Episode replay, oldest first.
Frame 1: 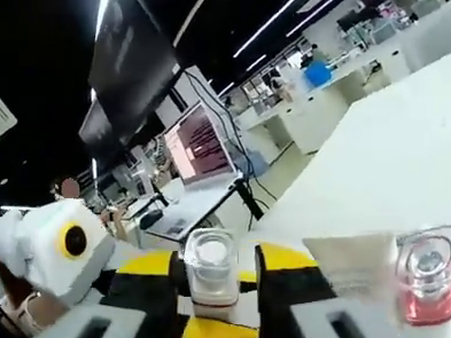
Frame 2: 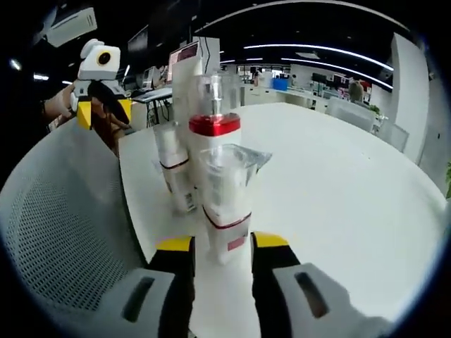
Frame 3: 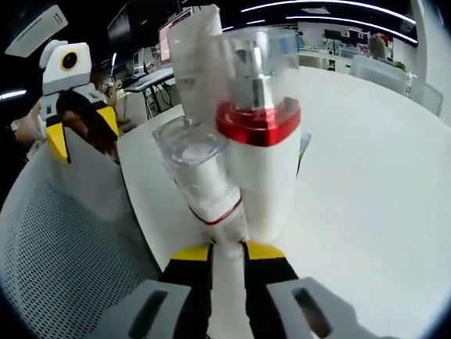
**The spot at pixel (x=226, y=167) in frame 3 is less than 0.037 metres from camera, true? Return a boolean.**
false

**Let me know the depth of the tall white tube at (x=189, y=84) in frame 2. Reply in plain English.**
Estimated at 0.121 metres.

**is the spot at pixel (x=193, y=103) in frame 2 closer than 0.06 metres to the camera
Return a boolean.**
false

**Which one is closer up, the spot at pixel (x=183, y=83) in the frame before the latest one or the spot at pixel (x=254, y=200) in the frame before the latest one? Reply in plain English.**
The spot at pixel (x=183, y=83) in the frame before the latest one, I think.

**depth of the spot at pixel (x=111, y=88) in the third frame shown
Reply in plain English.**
Somewhere near 1.133 metres.

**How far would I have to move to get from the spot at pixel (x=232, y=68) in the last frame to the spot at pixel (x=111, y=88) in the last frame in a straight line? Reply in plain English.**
The distance is about 1.669 metres.

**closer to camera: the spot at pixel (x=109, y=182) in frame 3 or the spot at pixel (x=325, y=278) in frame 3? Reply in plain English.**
the spot at pixel (x=325, y=278) in frame 3

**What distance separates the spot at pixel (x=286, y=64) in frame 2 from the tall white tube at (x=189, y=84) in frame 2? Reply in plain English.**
Somewhere around 5.883 metres.

